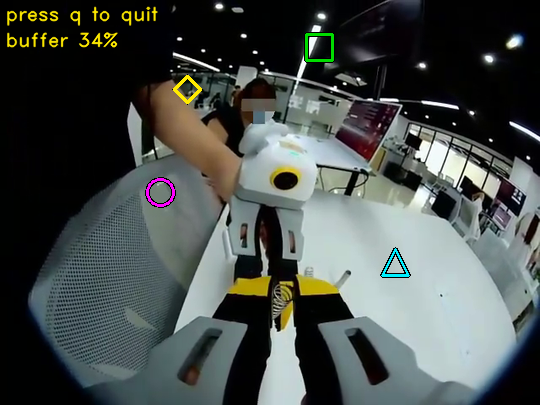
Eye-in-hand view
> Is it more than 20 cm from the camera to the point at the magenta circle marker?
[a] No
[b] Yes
b
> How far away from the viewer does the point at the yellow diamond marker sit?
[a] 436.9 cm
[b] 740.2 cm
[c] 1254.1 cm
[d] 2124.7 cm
a
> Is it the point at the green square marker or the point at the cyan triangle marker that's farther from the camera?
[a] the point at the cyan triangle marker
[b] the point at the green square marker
b
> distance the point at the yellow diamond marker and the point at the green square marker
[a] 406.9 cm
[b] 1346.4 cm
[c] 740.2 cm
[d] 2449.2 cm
a
